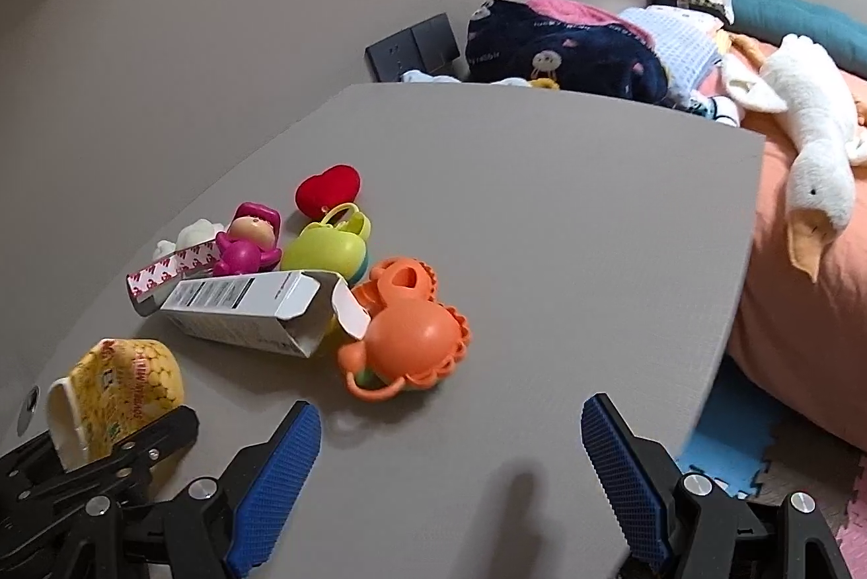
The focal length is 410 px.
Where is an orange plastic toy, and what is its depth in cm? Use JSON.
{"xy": [414, 343], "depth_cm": 15.1}
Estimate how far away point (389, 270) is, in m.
0.186
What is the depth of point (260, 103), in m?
0.415
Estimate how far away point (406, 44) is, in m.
0.525
